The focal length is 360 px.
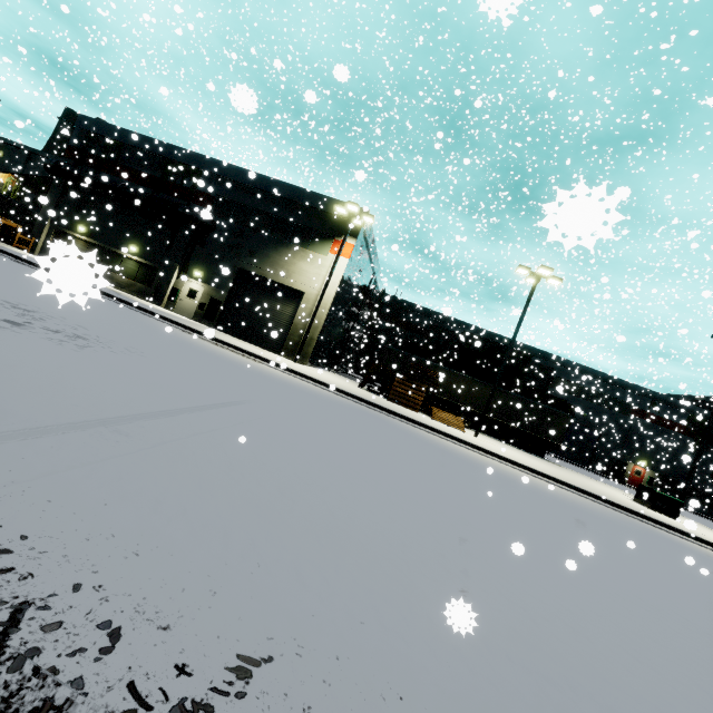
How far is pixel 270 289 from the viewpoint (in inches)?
953

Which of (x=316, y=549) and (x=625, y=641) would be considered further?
(x=625, y=641)

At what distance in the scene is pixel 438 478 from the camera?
7.69m

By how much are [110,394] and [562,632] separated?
19.4 ft

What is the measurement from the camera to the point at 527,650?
2918mm

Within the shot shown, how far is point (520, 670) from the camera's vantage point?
2637 mm

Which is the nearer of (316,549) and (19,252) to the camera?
(316,549)

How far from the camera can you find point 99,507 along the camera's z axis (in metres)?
2.58

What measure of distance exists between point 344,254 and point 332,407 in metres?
14.1

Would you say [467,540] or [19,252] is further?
[19,252]

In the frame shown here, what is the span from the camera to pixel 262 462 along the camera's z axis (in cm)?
465

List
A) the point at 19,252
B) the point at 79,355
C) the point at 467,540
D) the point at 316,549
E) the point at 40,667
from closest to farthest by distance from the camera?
1. the point at 40,667
2. the point at 316,549
3. the point at 467,540
4. the point at 79,355
5. the point at 19,252

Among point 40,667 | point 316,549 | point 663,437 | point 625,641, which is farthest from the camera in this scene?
point 663,437

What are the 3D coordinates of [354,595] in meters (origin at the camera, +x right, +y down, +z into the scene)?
(-0.01, 1.83, 2.72)

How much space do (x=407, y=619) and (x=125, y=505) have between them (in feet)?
7.53

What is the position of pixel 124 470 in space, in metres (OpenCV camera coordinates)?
(-2.07, 1.02, 3.18)

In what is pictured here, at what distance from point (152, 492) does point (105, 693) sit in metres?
1.69

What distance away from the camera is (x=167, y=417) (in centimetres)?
489

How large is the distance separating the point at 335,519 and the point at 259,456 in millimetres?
1502

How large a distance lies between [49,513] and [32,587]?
2.11 ft

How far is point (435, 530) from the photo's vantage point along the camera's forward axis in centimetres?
466

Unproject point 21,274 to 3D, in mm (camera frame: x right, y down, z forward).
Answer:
(-13250, -3241, 14109)

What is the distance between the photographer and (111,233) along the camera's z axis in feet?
84.1
